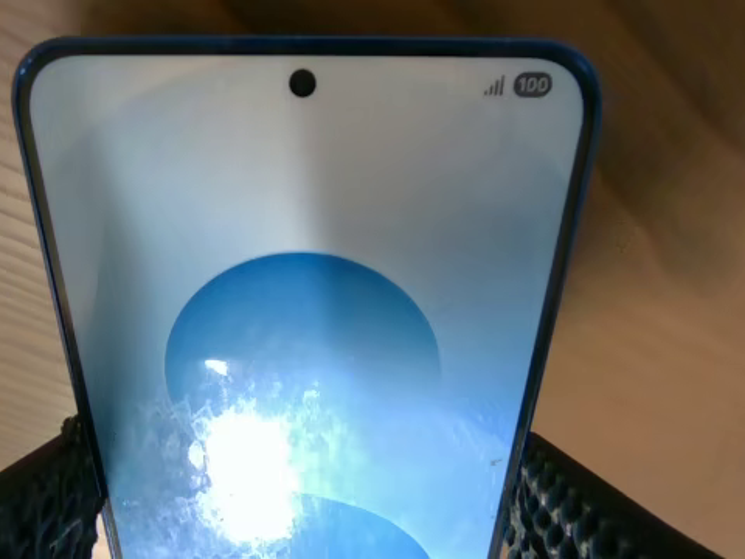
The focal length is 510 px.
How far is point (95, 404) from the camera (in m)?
0.08
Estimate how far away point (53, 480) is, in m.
0.08
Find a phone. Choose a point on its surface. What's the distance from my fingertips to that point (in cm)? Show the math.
Where the fingertips would meet: at (302, 458), depth ≈ 9.5 cm
Phone: at (309, 193), depth ≈ 6.9 cm
Ahead = object depth − fingertip depth = 6.9 − 9.5 = -2.6 cm
Right of the fingertips ≈ 0.1 cm
Down from the fingertips ≈ -4.6 cm
Straight-line distance = √(ahead² + right² + down²) = √((-2.6)² + 0.1² + (-4.6)²) = 5.3 cm
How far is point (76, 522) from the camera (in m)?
0.09
